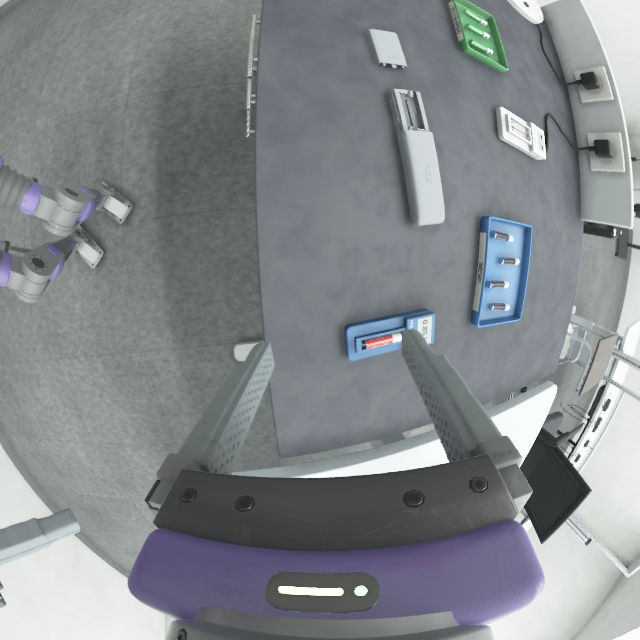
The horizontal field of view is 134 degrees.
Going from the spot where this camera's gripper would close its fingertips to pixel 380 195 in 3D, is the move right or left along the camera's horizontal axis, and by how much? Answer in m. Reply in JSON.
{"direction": "right", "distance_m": 0.052}

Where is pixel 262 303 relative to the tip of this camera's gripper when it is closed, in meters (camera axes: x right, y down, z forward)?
(-0.067, -0.034, 0.098)

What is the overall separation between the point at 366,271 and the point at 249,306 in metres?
0.769

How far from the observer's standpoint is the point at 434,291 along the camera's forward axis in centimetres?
31.2

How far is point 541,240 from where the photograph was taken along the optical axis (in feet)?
1.118

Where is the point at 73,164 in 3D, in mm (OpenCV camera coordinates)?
(-940, -593, 612)

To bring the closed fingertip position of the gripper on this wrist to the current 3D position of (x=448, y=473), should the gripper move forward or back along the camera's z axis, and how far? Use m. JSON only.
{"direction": "back", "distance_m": 0.116}

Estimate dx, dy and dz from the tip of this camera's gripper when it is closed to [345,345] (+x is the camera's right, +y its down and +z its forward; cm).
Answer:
(1.8, 1.0, 13.1)

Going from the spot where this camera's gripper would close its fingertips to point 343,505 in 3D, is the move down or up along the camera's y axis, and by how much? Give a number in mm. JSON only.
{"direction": "down", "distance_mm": 21}

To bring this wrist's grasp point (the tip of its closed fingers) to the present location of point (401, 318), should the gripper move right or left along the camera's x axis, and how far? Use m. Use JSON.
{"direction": "right", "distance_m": 0.081}

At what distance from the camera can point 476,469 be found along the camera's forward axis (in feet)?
0.162

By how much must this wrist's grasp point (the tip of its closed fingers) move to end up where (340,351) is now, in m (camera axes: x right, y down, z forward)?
(0.013, 0.018, 0.138)

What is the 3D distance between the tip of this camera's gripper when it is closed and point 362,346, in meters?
0.134

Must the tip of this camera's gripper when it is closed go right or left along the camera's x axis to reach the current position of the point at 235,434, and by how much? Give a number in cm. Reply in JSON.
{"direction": "left", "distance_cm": 4.4}

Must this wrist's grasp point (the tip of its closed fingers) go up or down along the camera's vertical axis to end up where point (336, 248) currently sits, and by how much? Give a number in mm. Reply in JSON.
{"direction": "up", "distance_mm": 89}

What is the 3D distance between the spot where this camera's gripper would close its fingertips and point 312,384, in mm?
155

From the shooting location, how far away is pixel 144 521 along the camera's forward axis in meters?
1.229

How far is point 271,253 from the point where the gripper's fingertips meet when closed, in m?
0.130

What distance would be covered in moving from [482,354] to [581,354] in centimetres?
304.1

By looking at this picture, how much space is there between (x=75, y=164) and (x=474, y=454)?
1.286 metres
